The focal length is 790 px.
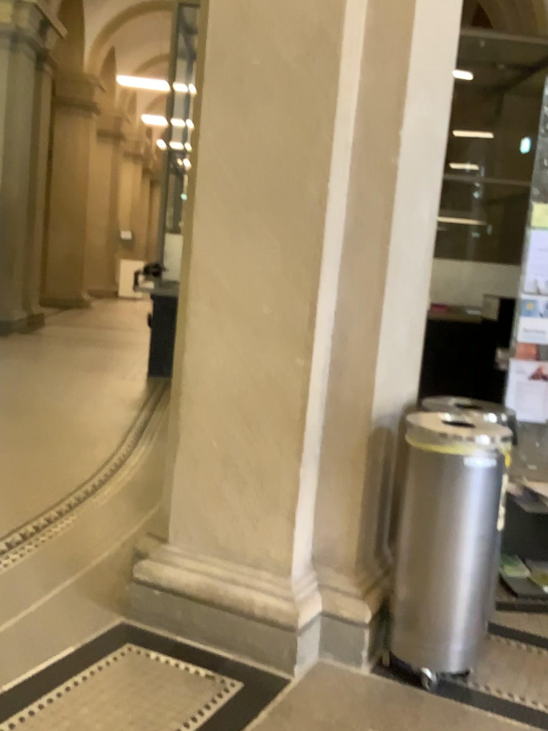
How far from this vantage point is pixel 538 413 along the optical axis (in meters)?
3.85

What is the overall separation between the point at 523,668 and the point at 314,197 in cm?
190

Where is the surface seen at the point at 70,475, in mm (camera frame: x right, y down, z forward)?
(-1199, 644, 4695)

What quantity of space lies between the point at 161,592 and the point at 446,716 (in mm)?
1092

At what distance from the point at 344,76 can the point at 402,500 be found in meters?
1.50

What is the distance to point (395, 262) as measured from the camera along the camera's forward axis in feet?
9.66

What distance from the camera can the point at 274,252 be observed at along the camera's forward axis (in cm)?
277

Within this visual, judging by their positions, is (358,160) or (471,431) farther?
(358,160)

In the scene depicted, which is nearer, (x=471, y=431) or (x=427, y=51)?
(x=471, y=431)

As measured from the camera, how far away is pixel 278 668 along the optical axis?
2.77 meters

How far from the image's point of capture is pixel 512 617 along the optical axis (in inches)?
135

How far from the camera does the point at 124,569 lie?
139 inches

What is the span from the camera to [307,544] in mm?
2865

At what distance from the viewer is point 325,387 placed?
9.36 ft

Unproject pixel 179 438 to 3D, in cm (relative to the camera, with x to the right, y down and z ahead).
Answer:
(-36, 28, 302)

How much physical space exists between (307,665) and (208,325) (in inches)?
49.3

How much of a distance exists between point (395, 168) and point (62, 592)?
213 centimetres

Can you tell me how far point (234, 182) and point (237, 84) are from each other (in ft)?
1.15

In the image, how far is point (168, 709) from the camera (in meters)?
2.50

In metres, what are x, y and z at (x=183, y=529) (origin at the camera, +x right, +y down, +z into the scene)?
(-0.35, 0.63, 3.05)
